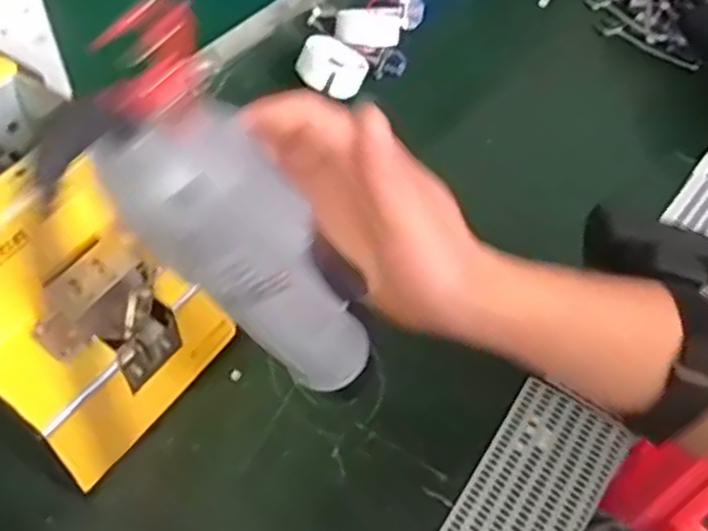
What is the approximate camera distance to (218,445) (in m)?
0.399

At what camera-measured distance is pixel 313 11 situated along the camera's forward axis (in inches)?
24.30

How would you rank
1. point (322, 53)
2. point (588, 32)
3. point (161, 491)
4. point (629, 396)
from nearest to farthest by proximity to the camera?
point (629, 396)
point (161, 491)
point (322, 53)
point (588, 32)

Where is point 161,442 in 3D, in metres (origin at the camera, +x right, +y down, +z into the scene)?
(-0.107, 0.097, 0.398)

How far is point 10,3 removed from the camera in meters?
0.410

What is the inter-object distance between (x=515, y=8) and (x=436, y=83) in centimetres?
12.9

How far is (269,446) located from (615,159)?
37.3cm

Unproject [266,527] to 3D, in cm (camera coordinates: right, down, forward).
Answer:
(-4.6, 13.4, 37.4)

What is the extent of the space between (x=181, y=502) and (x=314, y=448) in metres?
0.076

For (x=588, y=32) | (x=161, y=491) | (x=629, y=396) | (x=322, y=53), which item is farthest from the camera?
(x=588, y=32)

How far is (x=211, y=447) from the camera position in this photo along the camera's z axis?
0.398 metres

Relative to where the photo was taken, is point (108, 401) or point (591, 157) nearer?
point (108, 401)

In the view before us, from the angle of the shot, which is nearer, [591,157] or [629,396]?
[629,396]

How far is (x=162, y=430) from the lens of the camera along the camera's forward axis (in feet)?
1.315

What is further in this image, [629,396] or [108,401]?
[108,401]

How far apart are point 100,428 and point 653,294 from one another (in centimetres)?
29.1

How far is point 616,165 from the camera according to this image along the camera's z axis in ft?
1.924

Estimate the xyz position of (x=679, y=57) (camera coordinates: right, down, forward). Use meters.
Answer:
(0.286, -0.184, 0.627)

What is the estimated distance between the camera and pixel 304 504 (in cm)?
38.1

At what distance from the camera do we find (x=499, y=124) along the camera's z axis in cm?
61.0

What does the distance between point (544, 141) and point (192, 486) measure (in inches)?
15.56

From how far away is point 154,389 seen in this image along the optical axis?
0.401 metres
